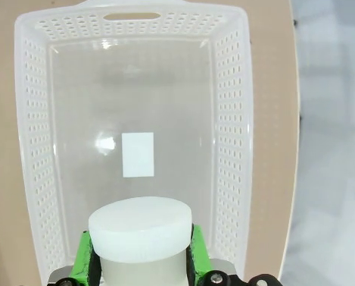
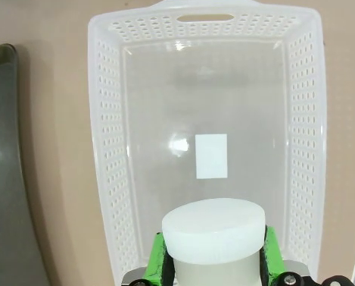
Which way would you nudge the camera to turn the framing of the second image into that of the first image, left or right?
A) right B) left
A
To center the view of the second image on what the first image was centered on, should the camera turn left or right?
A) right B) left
A
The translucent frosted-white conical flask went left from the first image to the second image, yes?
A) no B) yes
A
